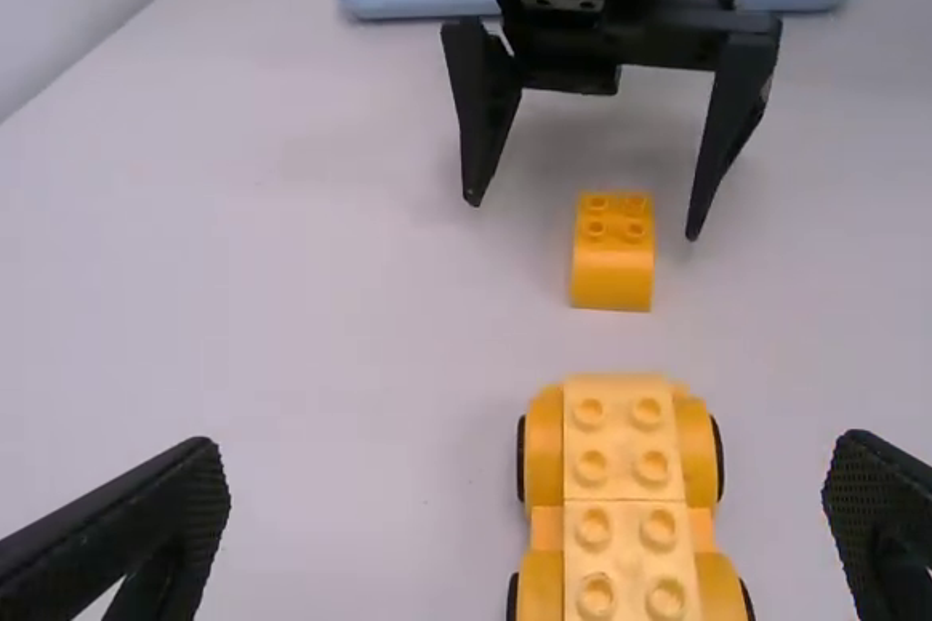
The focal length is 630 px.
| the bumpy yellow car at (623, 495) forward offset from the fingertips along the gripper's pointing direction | 4.8 centimetres |
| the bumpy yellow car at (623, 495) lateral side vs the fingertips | right |
